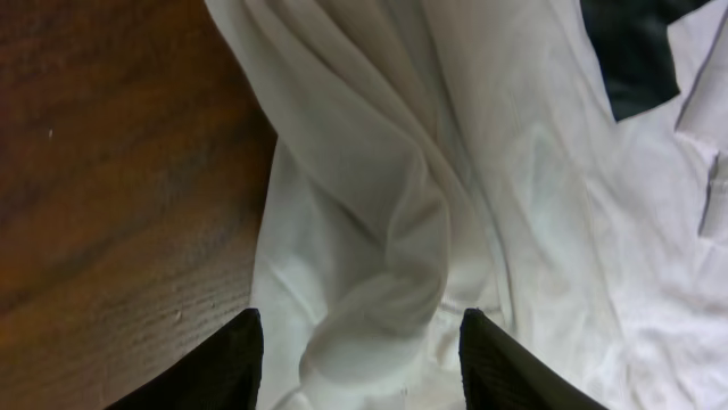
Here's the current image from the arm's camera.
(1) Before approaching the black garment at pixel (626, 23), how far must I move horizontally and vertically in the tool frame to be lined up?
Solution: Right 8.1 centimetres and up 7.5 centimetres.
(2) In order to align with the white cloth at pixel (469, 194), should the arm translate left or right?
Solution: Right.
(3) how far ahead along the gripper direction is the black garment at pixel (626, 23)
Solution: 5.3 centimetres.
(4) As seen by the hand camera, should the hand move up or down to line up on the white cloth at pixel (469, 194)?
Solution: Up.
